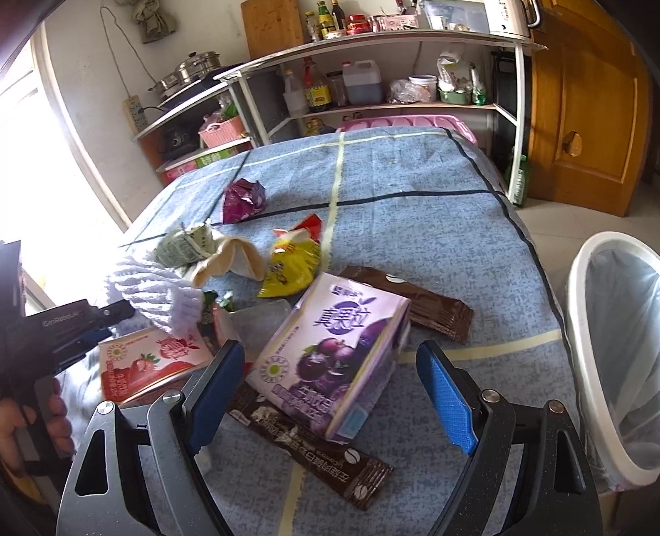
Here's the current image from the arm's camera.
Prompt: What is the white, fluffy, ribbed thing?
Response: It looks like a bunched-up piece of knitted or woven fabric.

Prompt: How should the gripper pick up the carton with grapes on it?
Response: Grip opposite sides gently, without crushing it

Prompt: Camera distance of the magenta wrapper at (243, 198) (millimetres)? Reply in plain English.
Response: 251 mm.

Prompt: So is the yellow wrapper at (289, 268) further from the camera than 87 mm, would you say? Write 1 for yes and 0 for no.
Response: 1

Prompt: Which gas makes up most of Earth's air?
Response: Nitrogen

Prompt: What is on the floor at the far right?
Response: A white bin with a liner

